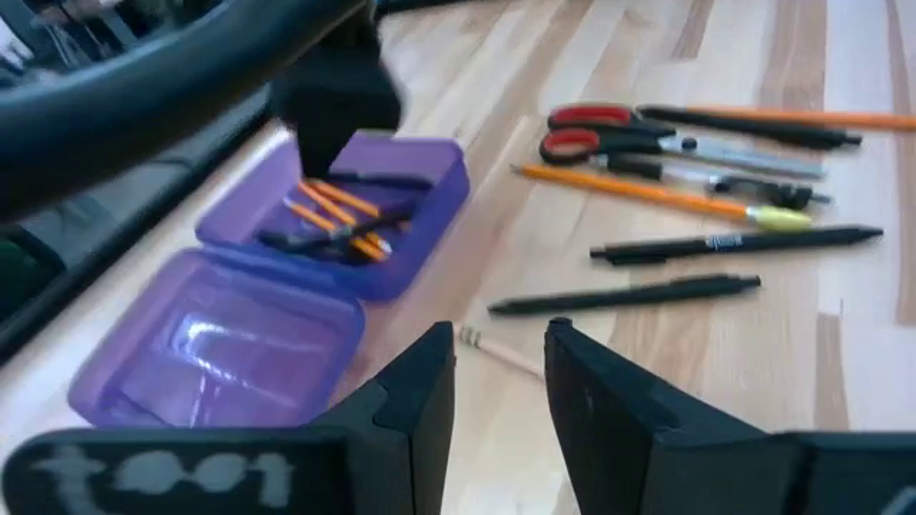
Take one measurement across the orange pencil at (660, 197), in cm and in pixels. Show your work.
True size: about 19.7 cm
Edges: (514, 170), (809, 225)
Apparent size = sqrt((809 - 514)^2 + (225 - 170)^2) = 300 px
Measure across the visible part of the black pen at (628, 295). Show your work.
True size: about 14.5 cm
Edges: (490, 311), (759, 280)
Apparent size = sqrt((759 - 490)^2 + (311 - 280)^2) = 271 px
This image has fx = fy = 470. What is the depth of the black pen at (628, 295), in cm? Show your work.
Distance from the camera = focal length * true size / apparent size = 470 * 14.5 / 271 = 25.1 cm
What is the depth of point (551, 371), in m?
0.10
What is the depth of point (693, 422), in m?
0.06
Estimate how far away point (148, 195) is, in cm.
51.2
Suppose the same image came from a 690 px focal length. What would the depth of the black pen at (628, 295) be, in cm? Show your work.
Distance from the camera = focal length * true size / apparent size = 690 * 14.5 / 271 = 36.9 cm
